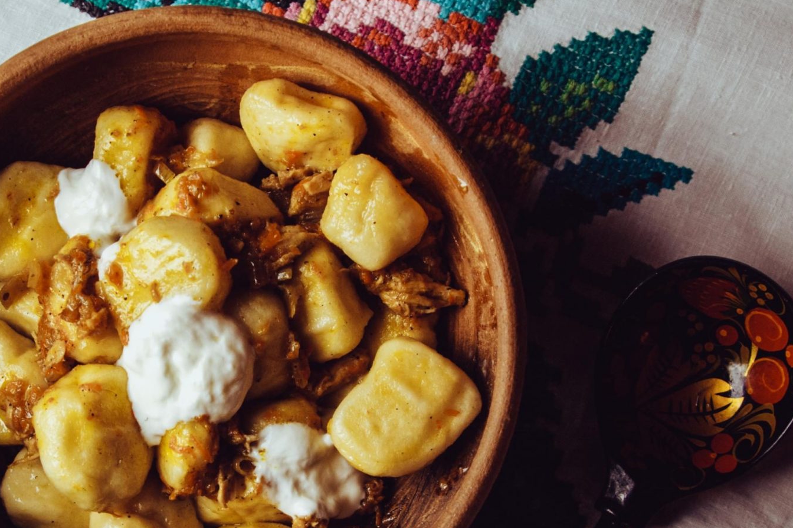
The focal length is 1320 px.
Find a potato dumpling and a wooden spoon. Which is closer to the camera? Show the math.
Potato dumpling: pixel (405, 409), depth ≈ 36.3 cm
Wooden spoon: pixel (659, 448), depth ≈ 40.9 cm
Comparison: 36.3 < 40.9
Answer: potato dumpling
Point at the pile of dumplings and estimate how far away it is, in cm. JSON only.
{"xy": [237, 269], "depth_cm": 37.3}
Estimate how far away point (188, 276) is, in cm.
35.5
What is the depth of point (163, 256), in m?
0.357
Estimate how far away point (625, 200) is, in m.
0.426
